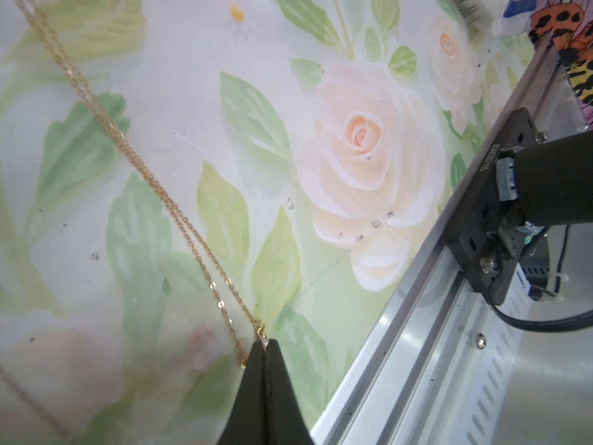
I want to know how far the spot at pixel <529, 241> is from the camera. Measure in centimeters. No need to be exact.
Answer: I'd say 26 cm.
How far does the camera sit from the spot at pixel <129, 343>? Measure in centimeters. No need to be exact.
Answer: Around 8 cm.
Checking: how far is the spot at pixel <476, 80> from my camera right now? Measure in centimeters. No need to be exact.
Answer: Somewhere near 26 cm.
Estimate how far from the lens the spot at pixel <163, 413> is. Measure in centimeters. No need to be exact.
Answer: I'd say 9 cm.
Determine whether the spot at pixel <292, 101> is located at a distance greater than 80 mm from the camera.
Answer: Yes
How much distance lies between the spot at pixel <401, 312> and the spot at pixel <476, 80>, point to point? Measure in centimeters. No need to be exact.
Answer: It comes to 23 cm.
